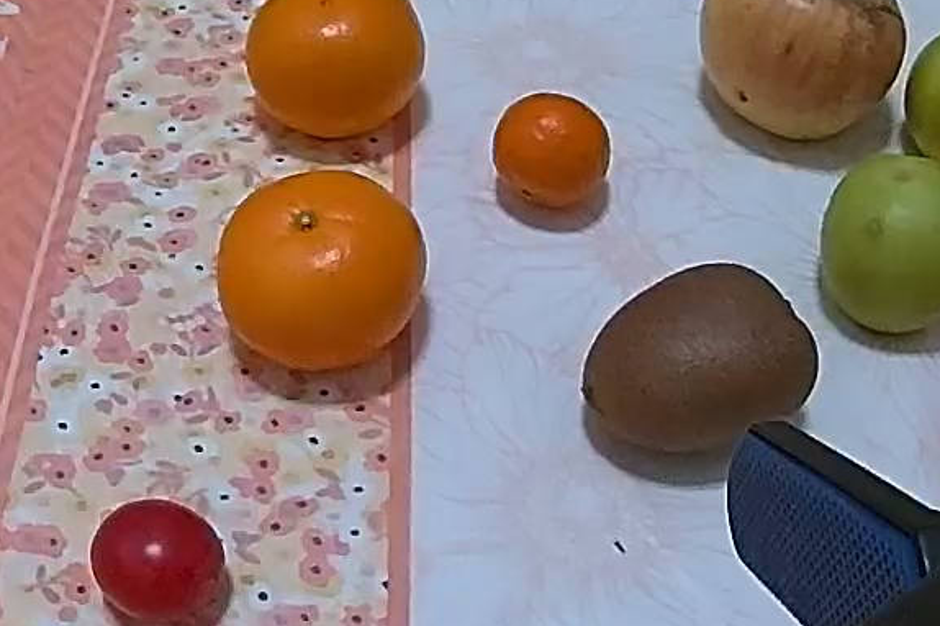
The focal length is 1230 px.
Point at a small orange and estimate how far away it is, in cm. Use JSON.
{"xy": [325, 258], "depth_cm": 32.5}
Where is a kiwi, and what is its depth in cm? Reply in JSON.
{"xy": [708, 353], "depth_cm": 30.5}
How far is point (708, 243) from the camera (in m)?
0.377
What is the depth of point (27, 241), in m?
0.383
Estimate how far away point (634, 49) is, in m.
0.447
